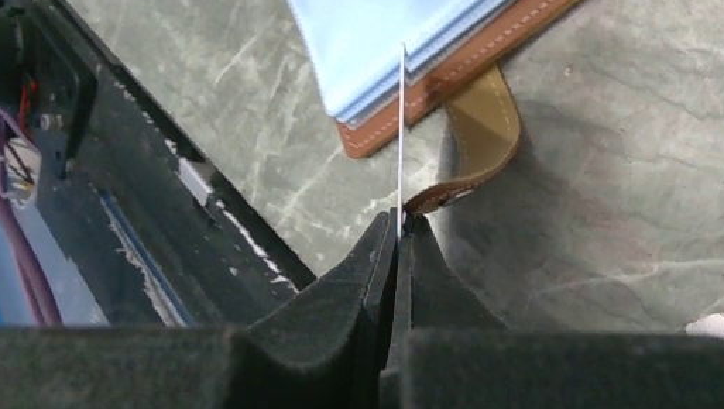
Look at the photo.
Prompt: Of the point at (27, 64) and the point at (665, 395), which sits deeper in the scene?
Response: the point at (27, 64)

Prompt: depth from camera for the point at (230, 126)
I need it in m. A rough figure will do.
Response: 0.26 m

Prompt: The point at (237, 23) from the point at (177, 296), distance? I need it in m. A rough figure will do.
Response: 0.13 m

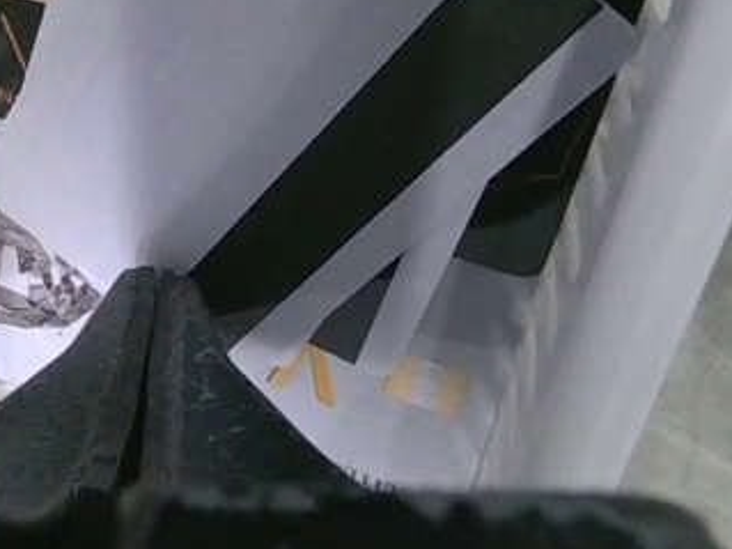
Prompt: Of the point at (694, 95) and the point at (304, 221), which sits deeper in the scene?
Response: the point at (304, 221)

Prompt: depth from camera for the point at (691, 97)
I need it in m. A rough figure will do.
Response: 0.11 m

Prompt: The point at (694, 95) from the point at (304, 221), distance? I need it in m. A rough figure will do.
Response: 0.05 m

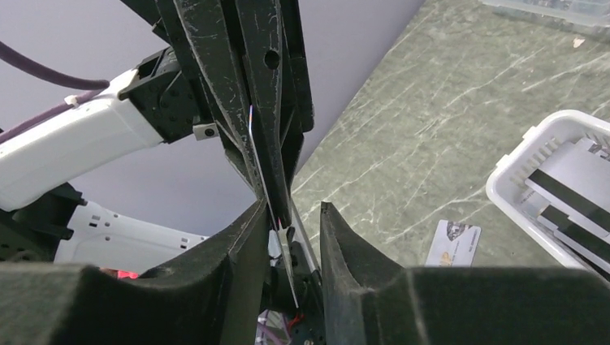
Prompt: Of the point at (516, 94) and the point at (160, 176), which sits deeper in the scene?
Response: the point at (160, 176)

Prompt: depth from camera for the point at (12, 145)
I need it in m. A rough figure will do.
Response: 0.31 m

Prompt: The point at (516, 94) from the point at (77, 37), distance? I need it in m. A rough figure will do.
Response: 0.64 m

